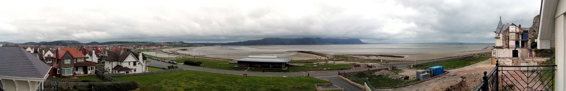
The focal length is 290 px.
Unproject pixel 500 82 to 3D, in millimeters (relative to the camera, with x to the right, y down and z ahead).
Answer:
(17102, 2921, 22797)

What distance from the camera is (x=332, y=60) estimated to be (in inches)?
2997

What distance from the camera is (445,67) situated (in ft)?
165

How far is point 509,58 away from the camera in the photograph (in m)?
35.5

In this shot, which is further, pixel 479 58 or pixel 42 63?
pixel 479 58

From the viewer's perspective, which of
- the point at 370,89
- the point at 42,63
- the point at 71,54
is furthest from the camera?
the point at 71,54

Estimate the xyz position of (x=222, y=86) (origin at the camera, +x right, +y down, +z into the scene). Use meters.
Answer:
(-5.97, 3.97, 28.39)

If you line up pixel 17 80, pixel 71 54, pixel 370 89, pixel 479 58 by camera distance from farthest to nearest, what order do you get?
pixel 479 58, pixel 71 54, pixel 370 89, pixel 17 80

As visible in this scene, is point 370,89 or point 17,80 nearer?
point 17,80

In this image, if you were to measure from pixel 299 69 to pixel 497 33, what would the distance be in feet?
96.5

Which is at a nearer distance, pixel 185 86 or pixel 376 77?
pixel 185 86

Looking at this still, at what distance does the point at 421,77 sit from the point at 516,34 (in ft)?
43.8

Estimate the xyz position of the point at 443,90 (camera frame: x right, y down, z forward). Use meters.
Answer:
(13.92, 3.85, 25.09)

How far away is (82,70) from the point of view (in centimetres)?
3409

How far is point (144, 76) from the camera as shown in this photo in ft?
109

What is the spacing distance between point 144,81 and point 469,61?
183 feet

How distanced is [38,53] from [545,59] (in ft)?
206

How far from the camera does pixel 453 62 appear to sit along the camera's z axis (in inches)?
2244

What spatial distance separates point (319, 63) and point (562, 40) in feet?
186

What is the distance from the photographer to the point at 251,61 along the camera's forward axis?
51000mm

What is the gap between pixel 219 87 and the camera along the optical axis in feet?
90.4

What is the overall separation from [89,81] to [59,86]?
2.88 meters

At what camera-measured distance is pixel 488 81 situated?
5465mm
